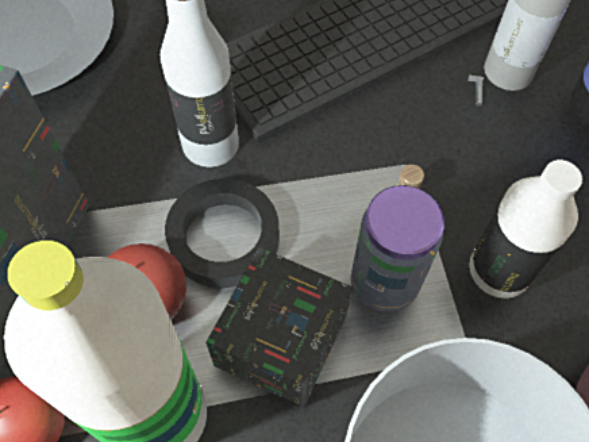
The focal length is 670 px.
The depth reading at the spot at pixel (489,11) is 824 millimetres.
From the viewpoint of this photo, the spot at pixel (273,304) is 580 millimetres away.
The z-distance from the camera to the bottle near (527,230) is 550 millimetres.
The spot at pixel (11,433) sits 536 millimetres from the camera.
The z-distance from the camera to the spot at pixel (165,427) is 493 millimetres.
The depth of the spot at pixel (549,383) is 518 millimetres.
